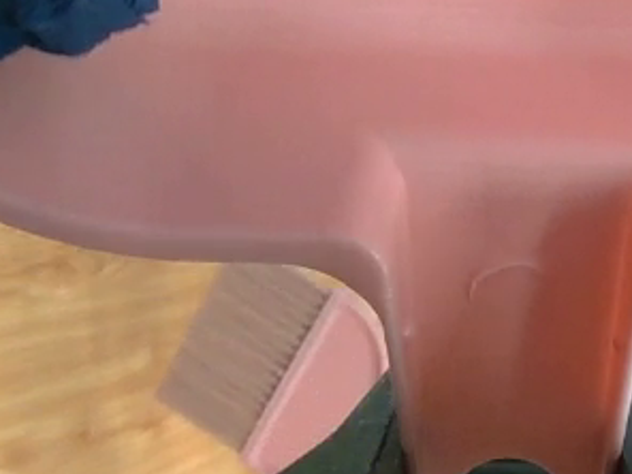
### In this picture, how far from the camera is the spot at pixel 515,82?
The spot at pixel 515,82 sits about 9.7 cm away.

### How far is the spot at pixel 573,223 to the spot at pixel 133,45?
Roughly 5.1 cm in a straight line.

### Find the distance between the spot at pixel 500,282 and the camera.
It's roughly 9.3 cm from the lens.

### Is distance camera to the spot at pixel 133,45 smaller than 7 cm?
no

